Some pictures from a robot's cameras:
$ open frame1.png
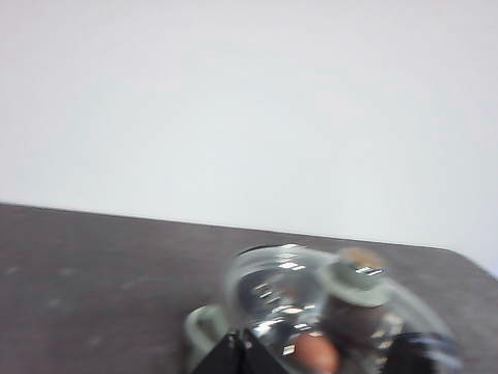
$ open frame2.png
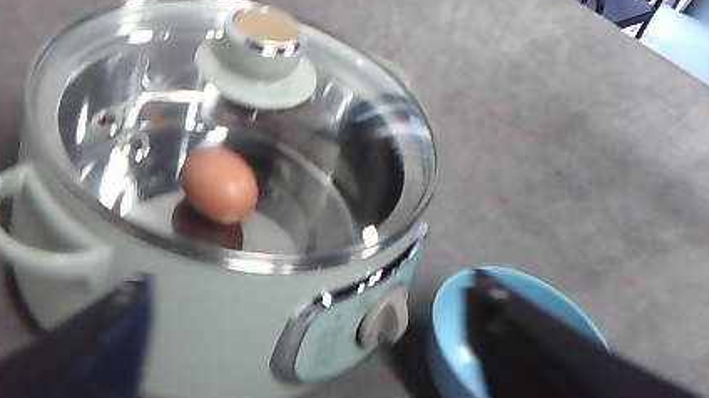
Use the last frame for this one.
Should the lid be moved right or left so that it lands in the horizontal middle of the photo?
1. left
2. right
2. right
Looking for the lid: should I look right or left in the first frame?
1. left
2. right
2. right
